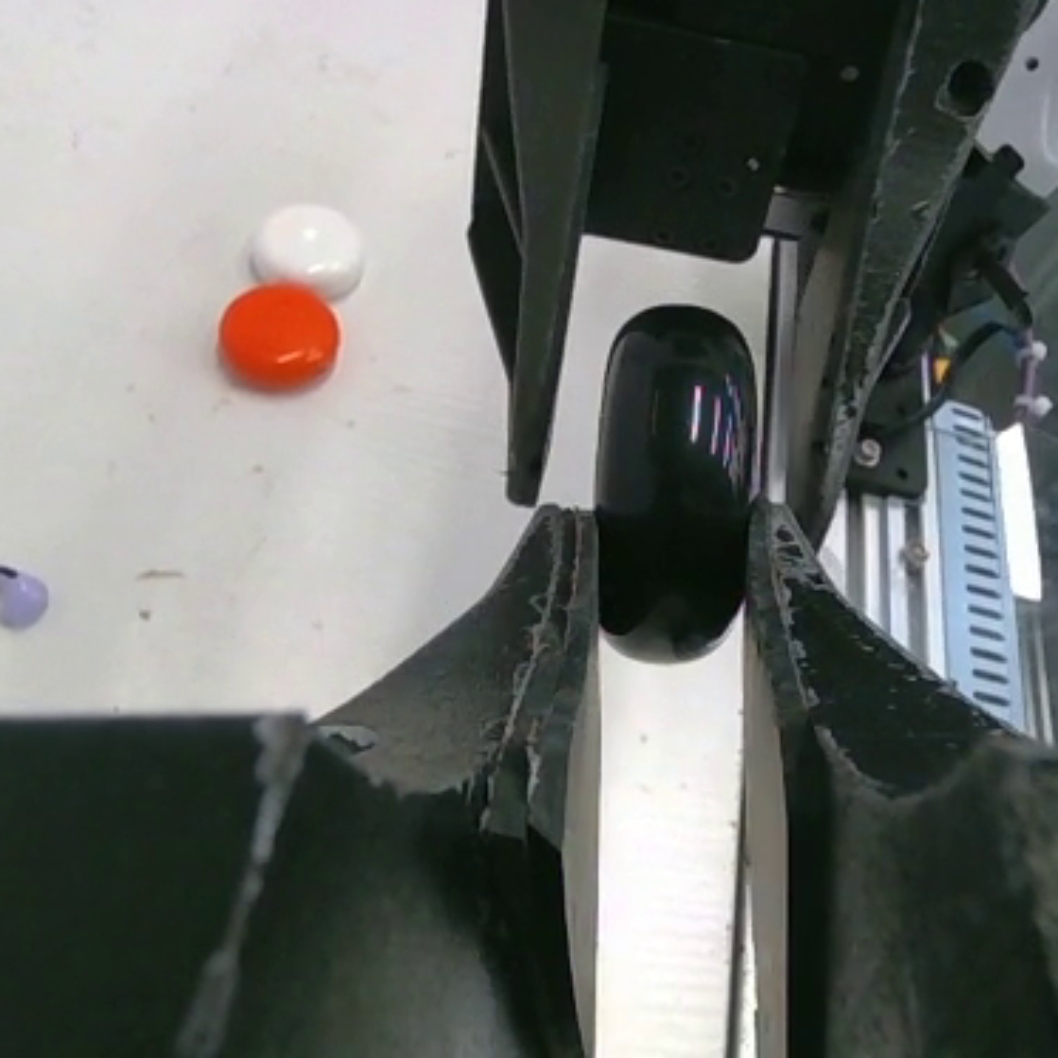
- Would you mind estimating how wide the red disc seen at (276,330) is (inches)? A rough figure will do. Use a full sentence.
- Measured across, the red disc seen at (276,330) comes to 2in.
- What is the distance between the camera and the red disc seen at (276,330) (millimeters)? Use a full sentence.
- The camera sees the red disc seen at (276,330) at a depth of 469mm.
